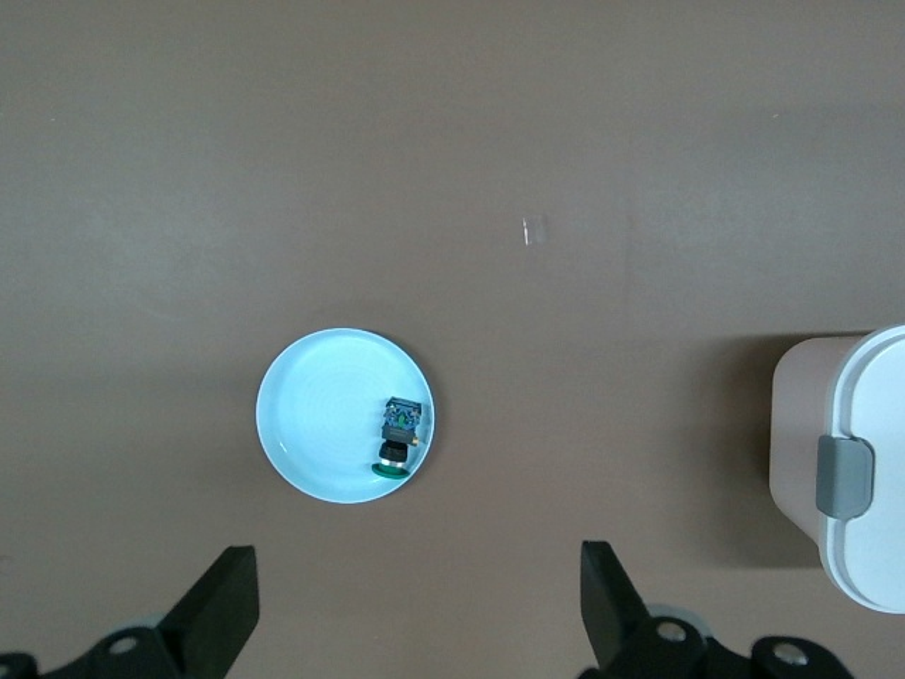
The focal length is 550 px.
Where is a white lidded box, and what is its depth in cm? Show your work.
Location: (861, 480)
Opposite edges: (837, 338), (837, 586)
Apparent size = 586 − 338 = 248 px
Actual size ≈ 20.7 cm
Depth = focal length × actual size / apparent size = 550 × 20.7 / 248 = 45.9 cm
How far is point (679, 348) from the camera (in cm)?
57.1
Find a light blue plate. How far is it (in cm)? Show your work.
Location: (318, 425)
Opposite edges: (256, 416), (434, 416)
Apparent size = 434 − 256 = 178 px
Actual size ≈ 18.6 cm
Depth = focal length × actual size / apparent size = 550 × 18.6 / 178 = 57.5 cm
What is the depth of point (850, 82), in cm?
54.1
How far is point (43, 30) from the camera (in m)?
0.547
